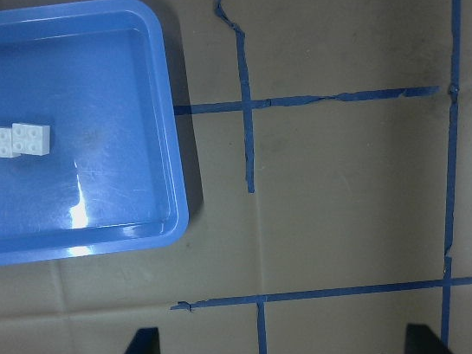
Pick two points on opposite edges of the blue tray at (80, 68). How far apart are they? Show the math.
True size ~ 26.3 cm
Opposite edges: (52, 5), (81, 254)
Apparent size = sqrt((81 - 52)**2 + (254 - 5)**2) = 251 px
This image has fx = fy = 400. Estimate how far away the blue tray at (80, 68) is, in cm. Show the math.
Depth = focal length * true size / apparent size = 400 * 26.3 / 251 = 41.9 cm
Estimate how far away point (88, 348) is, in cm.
51.6
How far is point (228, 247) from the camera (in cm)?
49.1
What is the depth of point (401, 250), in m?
0.500
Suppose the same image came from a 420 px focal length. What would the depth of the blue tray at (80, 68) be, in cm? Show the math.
Depth = focal length * true size / apparent size = 420 * 26.3 / 251 = 44.0 cm
